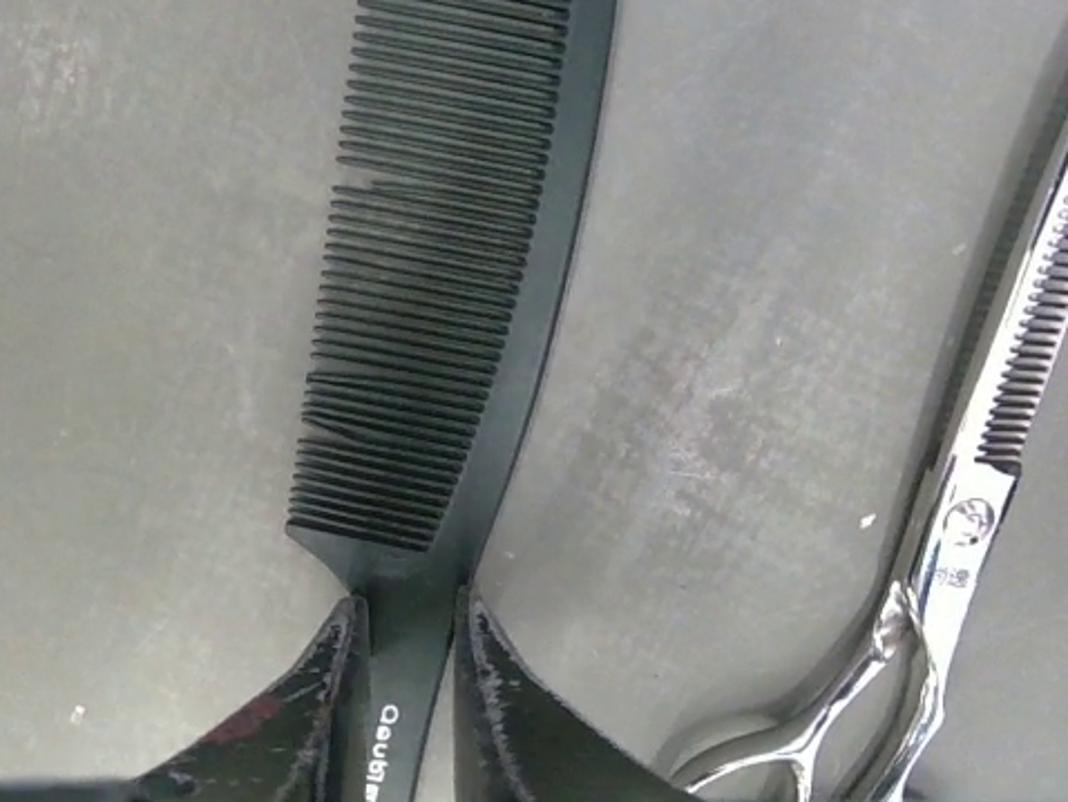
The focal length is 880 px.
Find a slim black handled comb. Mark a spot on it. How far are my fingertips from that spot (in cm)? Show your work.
Where the fingertips would meet: at (415, 615), depth ≈ 14.9 cm
Slim black handled comb: at (479, 48), depth ≈ 12.2 cm
Forward = object depth - fingertip depth = 12.2 - 14.9 = -2.7 cm
Right of the fingertips ≈ 0.9 cm
Down from the fingertips ≈ -8.3 cm
Distance = √(forward² + right² + down²) = √((-2.7)² + 0.9² + (-8.3)²) = 8.8 cm
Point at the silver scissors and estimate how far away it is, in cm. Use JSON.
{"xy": [957, 512], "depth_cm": 13.8}
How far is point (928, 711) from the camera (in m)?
0.15
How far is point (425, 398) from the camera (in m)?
0.14
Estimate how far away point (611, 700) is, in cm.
15.5
